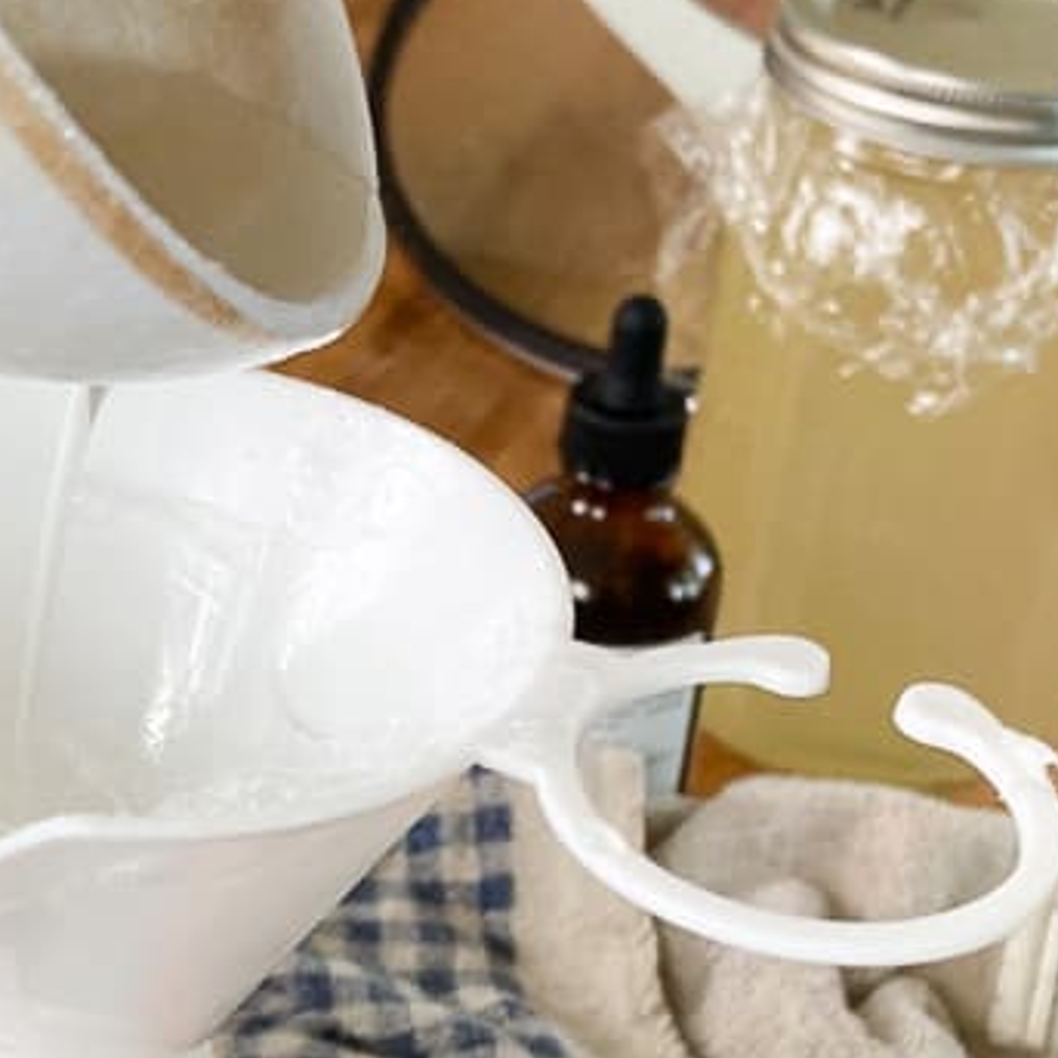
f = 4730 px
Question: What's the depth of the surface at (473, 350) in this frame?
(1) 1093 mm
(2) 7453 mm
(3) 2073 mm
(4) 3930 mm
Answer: 1

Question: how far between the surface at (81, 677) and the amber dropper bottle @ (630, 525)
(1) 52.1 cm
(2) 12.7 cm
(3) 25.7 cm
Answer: 3

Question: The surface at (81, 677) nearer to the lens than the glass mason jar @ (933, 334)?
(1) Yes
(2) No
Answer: 1

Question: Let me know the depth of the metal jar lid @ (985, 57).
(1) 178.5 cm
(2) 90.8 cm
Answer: 2

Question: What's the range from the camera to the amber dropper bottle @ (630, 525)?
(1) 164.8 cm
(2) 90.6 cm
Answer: 2

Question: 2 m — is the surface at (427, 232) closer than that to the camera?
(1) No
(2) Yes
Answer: 2

